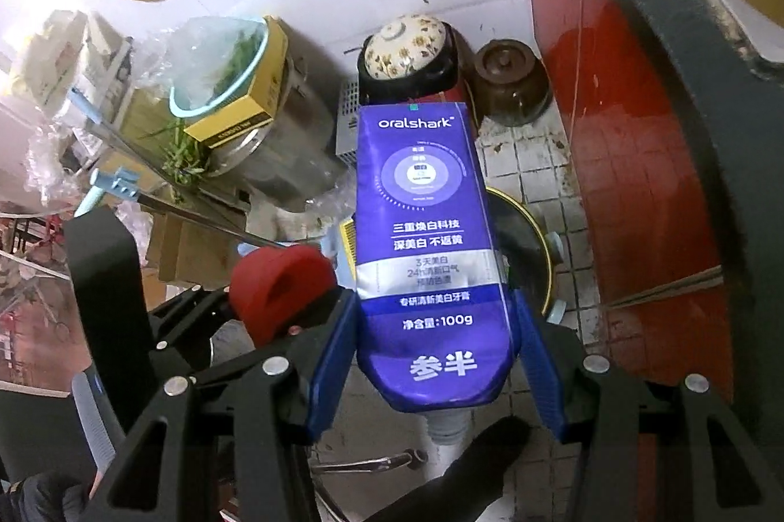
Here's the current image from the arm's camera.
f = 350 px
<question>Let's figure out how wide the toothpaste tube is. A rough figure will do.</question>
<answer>Roughly 48 millimeters.</answer>
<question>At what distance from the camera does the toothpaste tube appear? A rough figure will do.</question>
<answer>It's 115 millimeters away.</answer>
